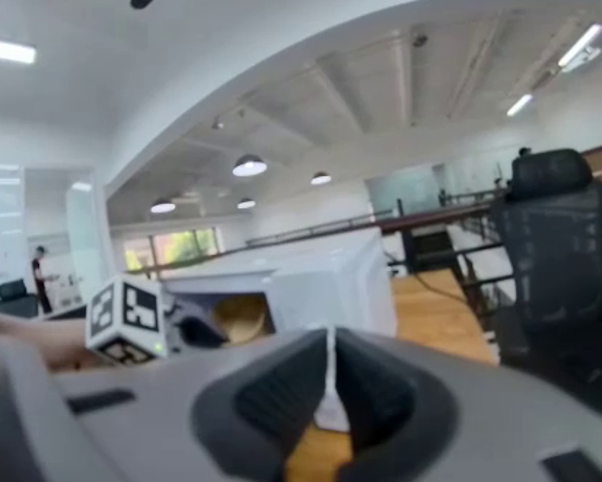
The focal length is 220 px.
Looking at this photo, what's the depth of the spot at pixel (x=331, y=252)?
0.31m
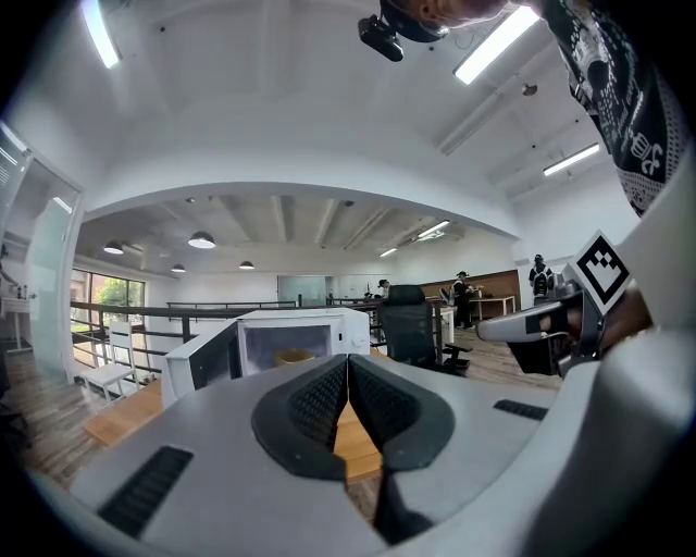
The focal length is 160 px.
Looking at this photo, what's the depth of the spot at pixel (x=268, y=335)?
0.67m
